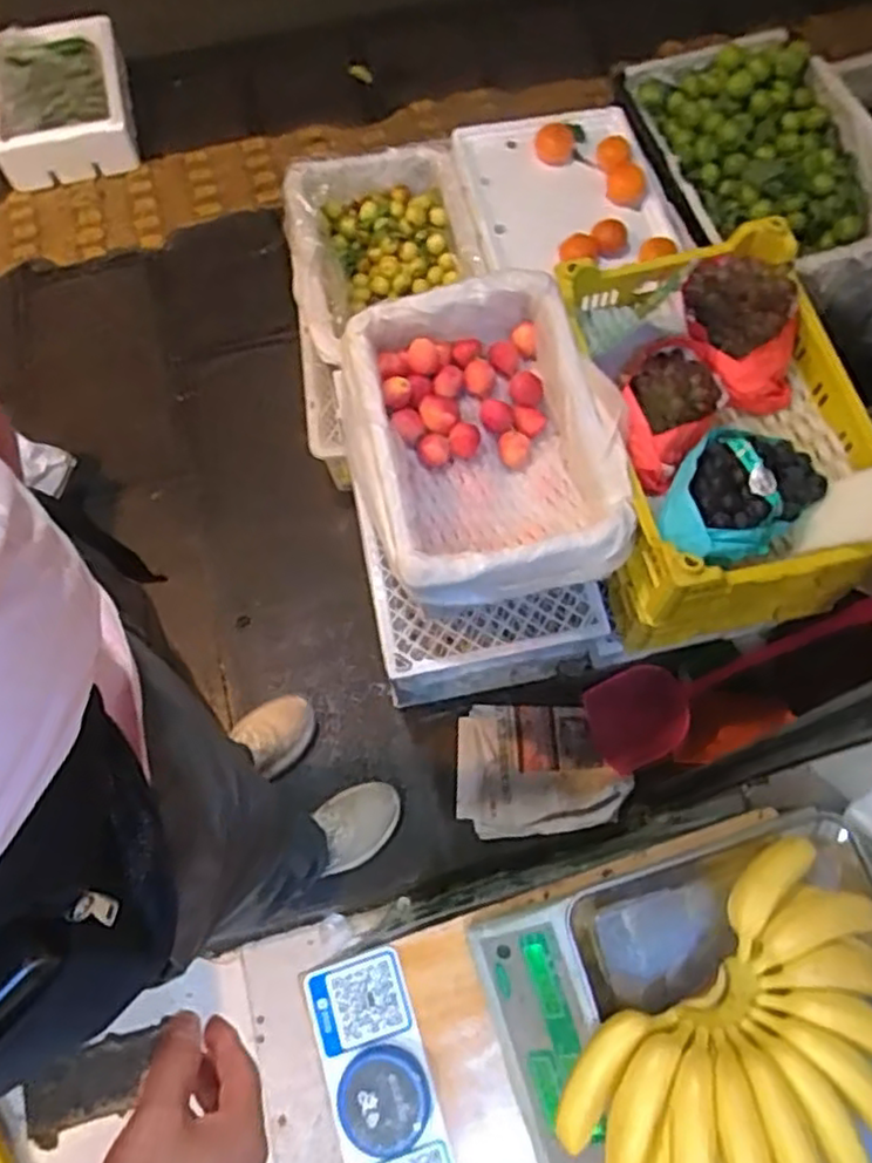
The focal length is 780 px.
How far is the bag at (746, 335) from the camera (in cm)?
95.1
